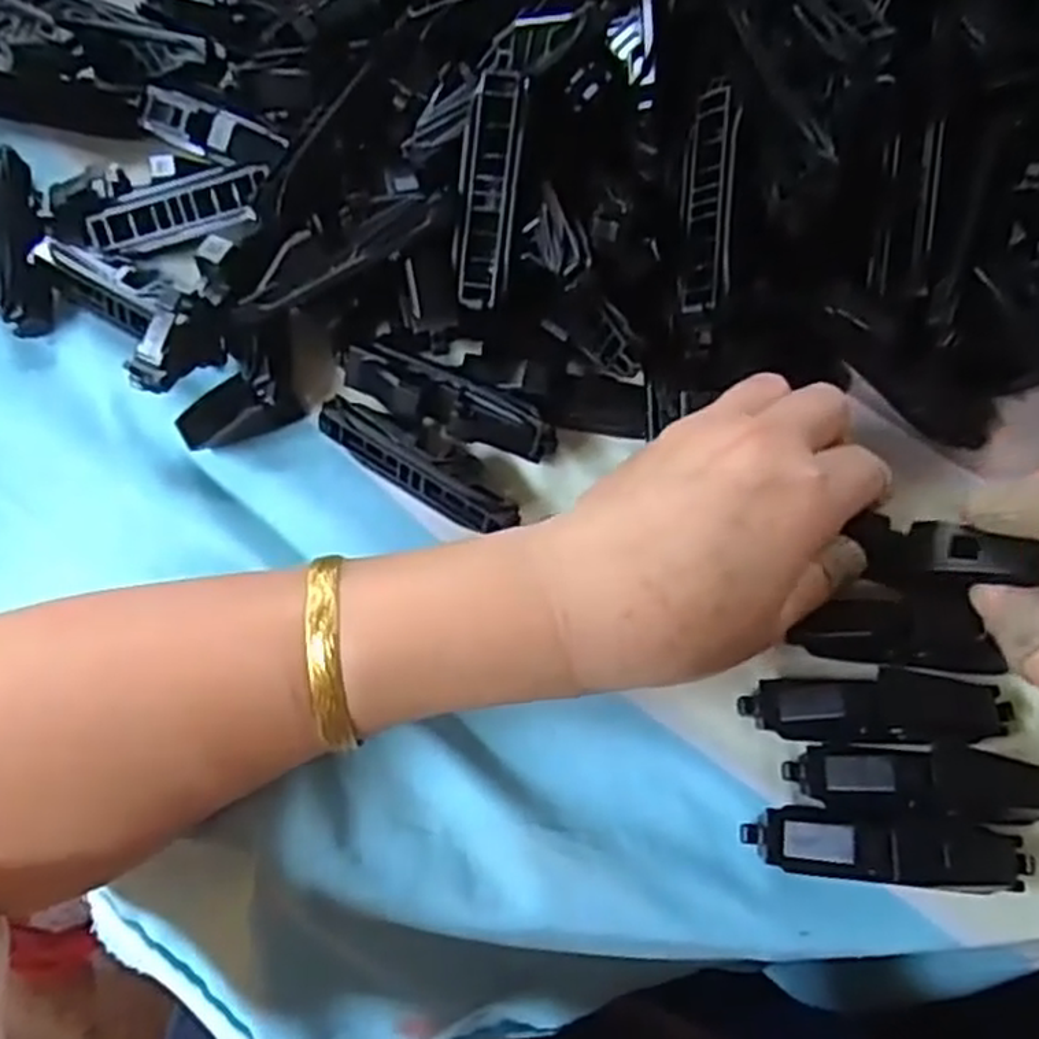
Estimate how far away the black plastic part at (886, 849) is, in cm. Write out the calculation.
Endpoints: (741, 836), (1034, 862)
Real size ≈ 8.4 cm
Size in the image = √((1034 − 741)² + (862 − 836)²) = 294 px
Focal length ≈ 920 px
Depth = focal length × real size / size in the image = 920 × 8.4 / 294 = 26.3 cm
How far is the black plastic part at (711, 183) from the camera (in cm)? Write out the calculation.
Endpoints: (716, 81), (699, 314)
Real size ≈ 7.6 cm
Size in the image = √((716 − 699)² + (314 − 81)²) = 234 px
Depth = focal length × real size / size in the image = 920 × 7.6 / 234 = 29.9 cm
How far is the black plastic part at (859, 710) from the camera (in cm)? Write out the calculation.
Endpoints: (737, 705), (1011, 707)
Real size ≈ 8.5 cm
Size in the image = √((1011 − 737)² + (707 − 705)²) = 274 px
Depth = focal length × real size / size in the image = 920 × 8.5 / 274 = 28.5 cm
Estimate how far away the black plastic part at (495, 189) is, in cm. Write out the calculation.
Endpoints: (503, 69), (474, 311)
Real size ≈ 8.1 cm
Size in the image = √((503 − 474)² + (311 − 69)²) = 244 px
Depth = focal length × real size / size in the image = 920 × 8.1 / 244 = 30.5 cm
